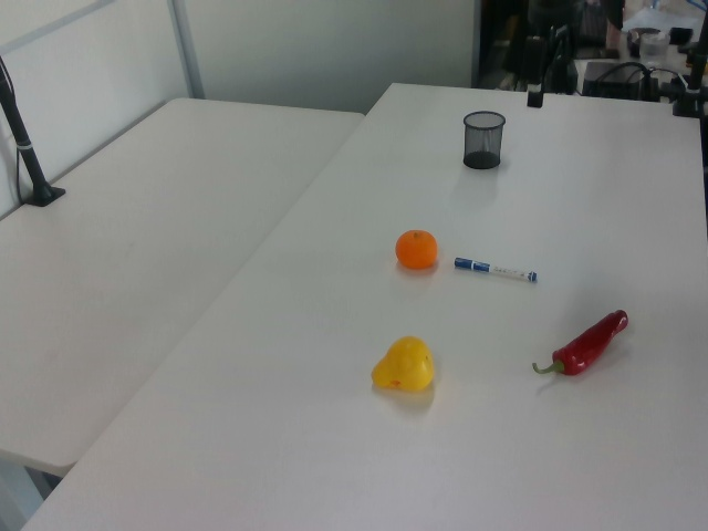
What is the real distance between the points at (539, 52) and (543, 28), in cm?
4.2
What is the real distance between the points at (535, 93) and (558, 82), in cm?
10.1
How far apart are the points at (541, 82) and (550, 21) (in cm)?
8.1
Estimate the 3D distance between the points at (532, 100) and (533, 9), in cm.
12.3
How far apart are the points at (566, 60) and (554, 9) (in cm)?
11.3
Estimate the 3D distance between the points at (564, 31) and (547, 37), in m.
0.057
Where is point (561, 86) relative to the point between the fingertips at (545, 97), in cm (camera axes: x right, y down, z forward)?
3.0, -2.3, 2.3
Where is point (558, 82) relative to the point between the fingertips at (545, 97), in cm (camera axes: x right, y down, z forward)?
2.5, -3.0, 2.3
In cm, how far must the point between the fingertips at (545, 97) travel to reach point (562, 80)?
4.7
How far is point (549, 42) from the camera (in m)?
0.940
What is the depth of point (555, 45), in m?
0.951
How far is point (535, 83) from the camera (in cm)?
95.6
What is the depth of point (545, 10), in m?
0.923
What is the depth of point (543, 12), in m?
0.926
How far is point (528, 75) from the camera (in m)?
0.943
